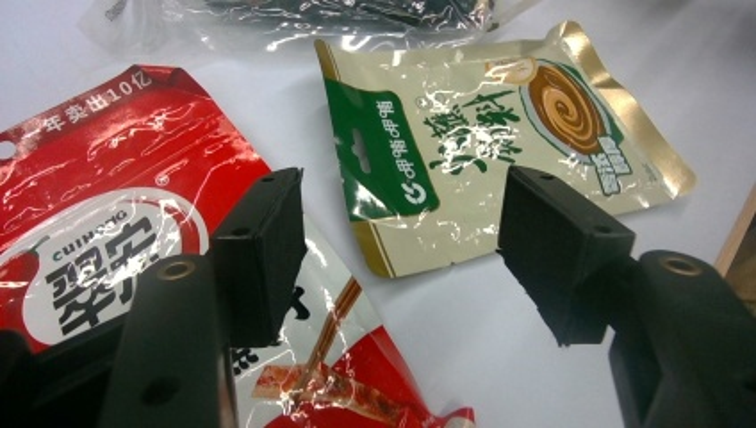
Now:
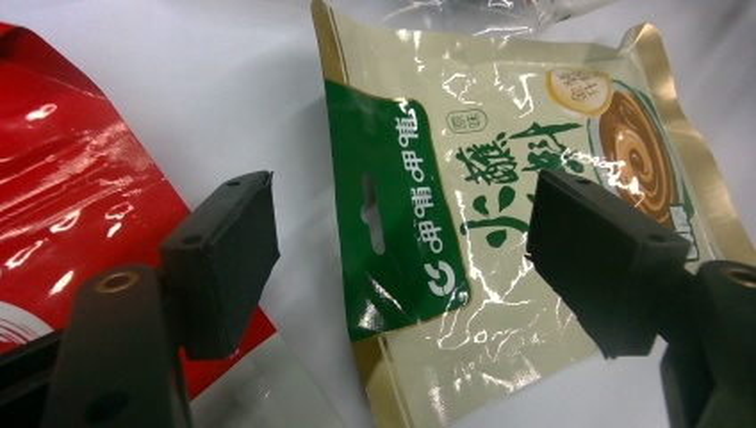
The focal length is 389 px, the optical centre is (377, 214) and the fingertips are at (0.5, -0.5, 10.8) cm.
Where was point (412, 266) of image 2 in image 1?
[392, 184]
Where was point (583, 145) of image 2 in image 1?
[517, 103]
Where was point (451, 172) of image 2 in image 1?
[421, 132]
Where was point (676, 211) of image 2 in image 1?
[604, 140]
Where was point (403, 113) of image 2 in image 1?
[382, 98]
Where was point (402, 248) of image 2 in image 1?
[383, 174]
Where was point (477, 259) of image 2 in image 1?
[442, 183]
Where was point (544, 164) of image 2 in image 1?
[489, 120]
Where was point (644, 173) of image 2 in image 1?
[569, 116]
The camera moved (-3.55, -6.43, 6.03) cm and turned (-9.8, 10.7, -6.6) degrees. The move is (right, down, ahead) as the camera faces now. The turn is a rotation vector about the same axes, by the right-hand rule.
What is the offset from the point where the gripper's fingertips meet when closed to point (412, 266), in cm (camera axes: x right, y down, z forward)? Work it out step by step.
Match in image 1: (392, 184)
Lens distortion: small
Corrected for the turn = (392, 184) rotated by (9.8, -10.7, 6.6) degrees = (326, 113)
Shift in y = 113 - 266 = -153 px
Pixels from centre = 113 - 214 = -101 px
Depth = (focal length * move down - pixels from centre * move ahead) / shift = (389 * (-6.43) - (-101) * 6.03) / (-153) = (-2501.27 - (-609.03)) / (-153) = -1892.24 / (-153) = 12.4 cm
Right of the camera = (x - centre x) * depth / focal length = (412 - 377) * 12.4 / 389 = 1.1 cm
Down from the camera = (y - centre y) * depth / focal length = (266 - 214) * 12.4 / 389 = 1.7 cm
Offset = (right, down, depth) - fingertips = (1.1, 1.7, 12.4) - (0.5, -0.5, 10.8) = (0.6, 2.2, 1.6) cm
Would the fingertips close on that exact spot? no
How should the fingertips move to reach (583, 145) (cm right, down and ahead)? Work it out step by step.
Match in image 1: (517, 103)
Lens distortion: small
Corrected for the turn = (517, 103) rotated by (9.8, -10.7, 6.6) degrees = (461, 48)
Shift in x = 461 - 583 = -122 px
Pixels from centre = 461 - 377 = 84 px
Depth = (focal length * move right - pixels from centre * move ahead) / shift = (389 * (-3.55) - 84 * 6.03) / (-122) = (-1380.95 - 506.52) / (-122) = -1887.47 / (-122) = 15.5 cm
Right of the camera = (x - centre x) * depth / focal length = (583 - 377) * 15.5 / 389 = 8.2 cm
Down from the camera = (y - centre y) * depth / focal length = (145 - 214) * 15.5 / 389 = -2.7 cm
Offset = (right, down, depth) - fingertips = (8.2, -2.7, 15.5) - (0.5, -0.5, 10.8) = (7.7, -2.2, 4.7) cm
Would the fingertips close on that exact spot? no
